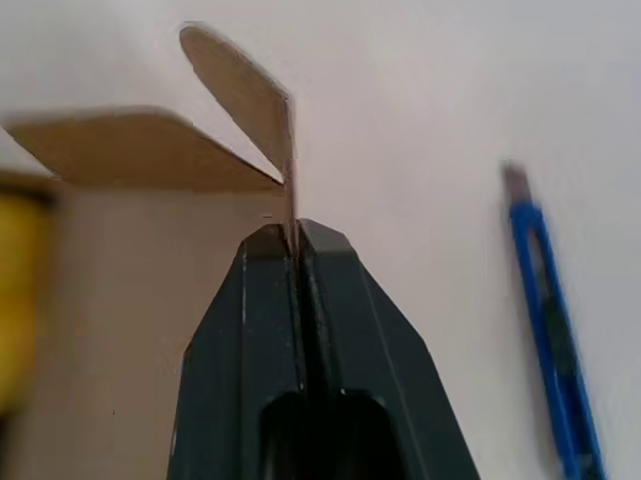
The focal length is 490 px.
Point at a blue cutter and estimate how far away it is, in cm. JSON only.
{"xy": [554, 334], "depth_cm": 18.5}
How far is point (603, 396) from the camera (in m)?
0.18
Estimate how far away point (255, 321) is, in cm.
6.3
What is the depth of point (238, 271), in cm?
7.2
